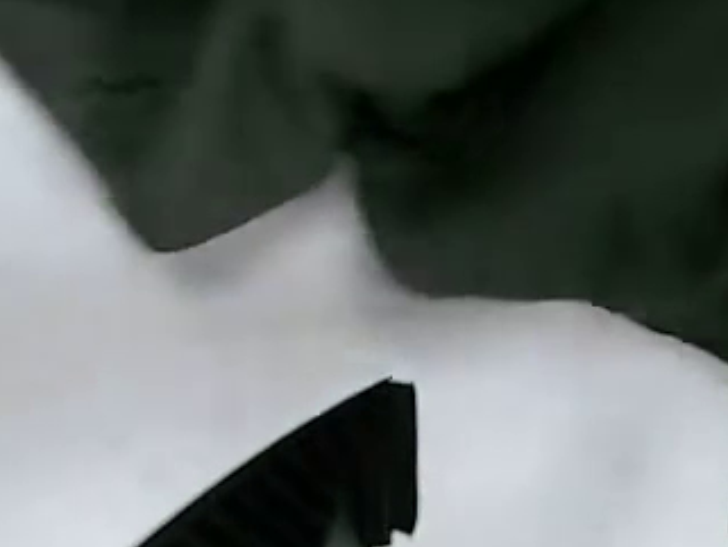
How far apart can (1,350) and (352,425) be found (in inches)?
3.19

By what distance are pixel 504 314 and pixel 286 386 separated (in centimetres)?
4.0

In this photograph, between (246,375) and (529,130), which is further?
(246,375)

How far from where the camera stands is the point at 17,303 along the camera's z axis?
175 mm

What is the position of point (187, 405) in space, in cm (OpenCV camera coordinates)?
(-3.1, 2.3, 18.3)

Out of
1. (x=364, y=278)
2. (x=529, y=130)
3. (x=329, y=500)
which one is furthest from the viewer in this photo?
(x=364, y=278)

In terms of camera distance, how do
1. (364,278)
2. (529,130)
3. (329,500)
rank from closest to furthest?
(329,500) < (529,130) < (364,278)

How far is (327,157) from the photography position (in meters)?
0.15

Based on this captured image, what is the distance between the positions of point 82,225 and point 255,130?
3.8 cm

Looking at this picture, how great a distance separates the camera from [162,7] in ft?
0.49

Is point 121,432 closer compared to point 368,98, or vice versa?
point 368,98

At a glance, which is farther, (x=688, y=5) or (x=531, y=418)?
(x=531, y=418)

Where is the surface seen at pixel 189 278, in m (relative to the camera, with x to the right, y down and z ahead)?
(-0.028, 0.001, 0.171)

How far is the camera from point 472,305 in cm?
17.0

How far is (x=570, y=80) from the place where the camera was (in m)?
0.13

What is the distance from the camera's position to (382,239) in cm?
15.5

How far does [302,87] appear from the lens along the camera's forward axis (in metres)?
0.14

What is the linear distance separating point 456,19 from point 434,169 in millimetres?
26

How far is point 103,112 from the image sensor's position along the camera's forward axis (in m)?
0.16

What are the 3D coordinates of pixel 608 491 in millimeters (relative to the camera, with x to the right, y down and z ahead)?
(45, 41, 187)

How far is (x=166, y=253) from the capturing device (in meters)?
0.17

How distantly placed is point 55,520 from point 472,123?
0.364ft
